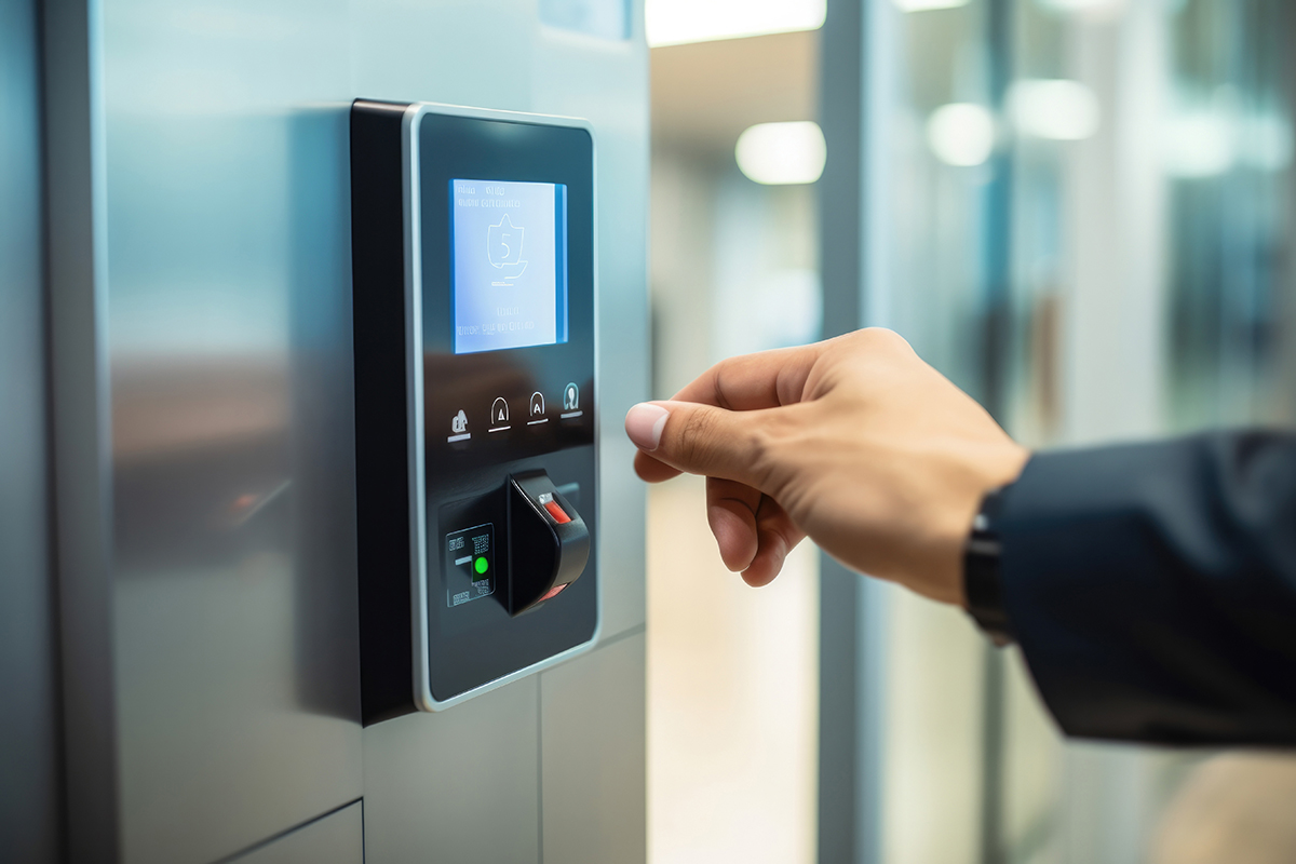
Q1. what is distance of the blue screen display to the camera
A1. 47.3 centimetres

Q2. what is distance of the access control device to the camera
A2. 46.2 centimetres

Q3. what is distance of the silver metal frame to the camera
A3. 44.2 centimetres

Q4. what is distance of the black bezel to the camera
A4. 47.4 centimetres

Q5. Work out how far the access control device at pixel (471,401) is from the silver metal frame at pixel (416,393).
A5. 2.4 centimetres

